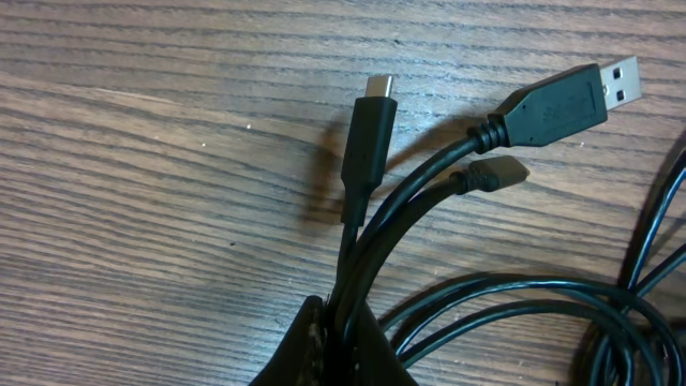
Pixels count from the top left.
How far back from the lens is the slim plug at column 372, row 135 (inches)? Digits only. 4.4
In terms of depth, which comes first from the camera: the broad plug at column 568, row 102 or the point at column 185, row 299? broad plug at column 568, row 102
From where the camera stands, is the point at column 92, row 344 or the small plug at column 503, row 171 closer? small plug at column 503, row 171
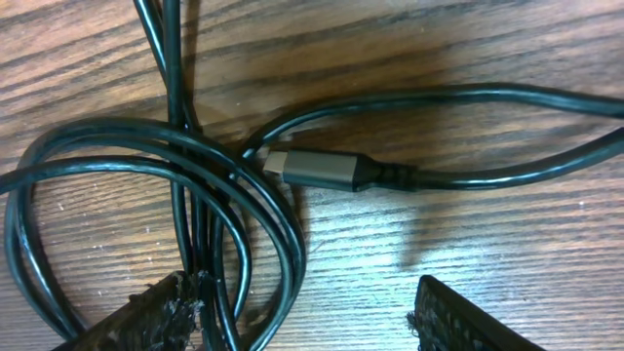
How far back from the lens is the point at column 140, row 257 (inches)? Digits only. 4.9
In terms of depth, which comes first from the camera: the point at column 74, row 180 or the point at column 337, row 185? point at column 337, row 185
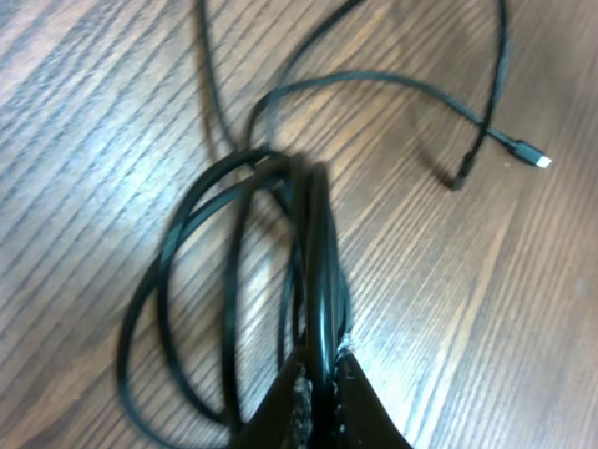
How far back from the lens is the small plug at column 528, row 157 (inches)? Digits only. 11.4
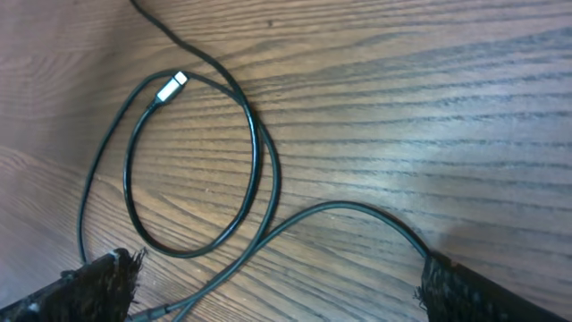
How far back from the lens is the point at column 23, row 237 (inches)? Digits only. 13.2
